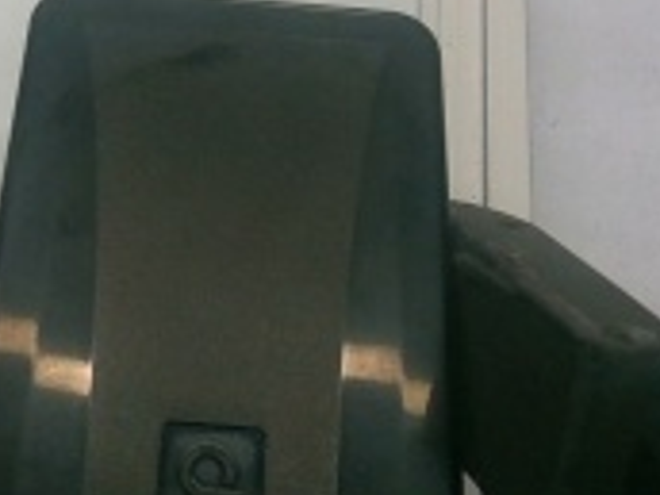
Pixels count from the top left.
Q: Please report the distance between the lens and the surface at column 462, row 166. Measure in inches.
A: 5.3in
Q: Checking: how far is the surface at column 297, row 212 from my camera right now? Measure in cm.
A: 8.7cm
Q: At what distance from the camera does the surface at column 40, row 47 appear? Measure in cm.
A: 8.9cm
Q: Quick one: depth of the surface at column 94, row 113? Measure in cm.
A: 8.7cm
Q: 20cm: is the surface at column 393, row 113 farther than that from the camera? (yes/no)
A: no
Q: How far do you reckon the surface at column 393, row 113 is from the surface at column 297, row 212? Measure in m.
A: 0.016m
